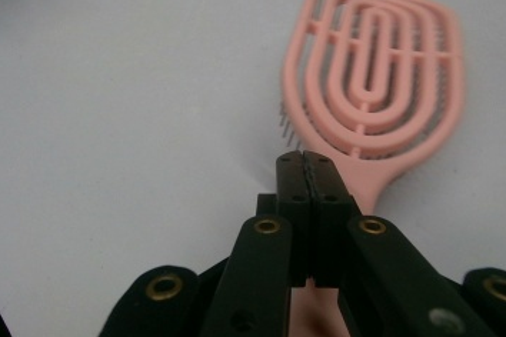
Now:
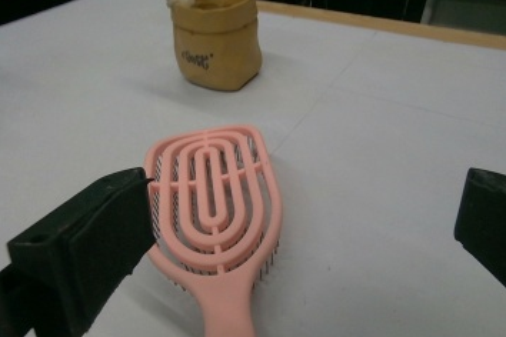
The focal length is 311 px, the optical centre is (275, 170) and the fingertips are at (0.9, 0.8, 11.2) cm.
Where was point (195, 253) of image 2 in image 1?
[333, 120]
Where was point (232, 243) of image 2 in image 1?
[380, 130]
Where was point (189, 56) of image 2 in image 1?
out of view
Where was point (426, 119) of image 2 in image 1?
out of view
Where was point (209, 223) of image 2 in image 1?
[360, 96]
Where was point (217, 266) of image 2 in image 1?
[354, 147]
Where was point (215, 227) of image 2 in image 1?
[365, 103]
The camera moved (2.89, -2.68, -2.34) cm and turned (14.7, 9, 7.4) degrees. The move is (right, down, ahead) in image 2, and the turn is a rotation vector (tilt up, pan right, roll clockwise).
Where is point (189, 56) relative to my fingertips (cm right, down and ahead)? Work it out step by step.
In image 1: out of view, so can't triangulate
Estimated depth ~ 28.5 cm
Right of the camera ~ -8.0 cm
Down from the camera ~ -10.6 cm
Offset = (right, down, depth) - fingertips = (-8.0, -10.6, 28.5) - (0.9, 0.8, 11.2) = (-8.9, -11.4, 17.3) cm
Between the fingers? no
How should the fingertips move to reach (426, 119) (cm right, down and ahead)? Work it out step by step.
In image 1: out of view, so can't triangulate
Estimated depth ~ 25.5 cm
Right of the camera = (x - centre x) * depth / focal length = (426 - 275) * 25.5 / 311 = 12.4 cm
Down from the camera = (y - centre y) * depth / focal length = (119 - 170) * 25.5 / 311 = -4.2 cm
Offset = (right, down, depth) - fingertips = (12.4, -4.2, 25.5) - (0.9, 0.8, 11.2) = (11.5, -5.0, 14.3) cm
Between the fingers? no
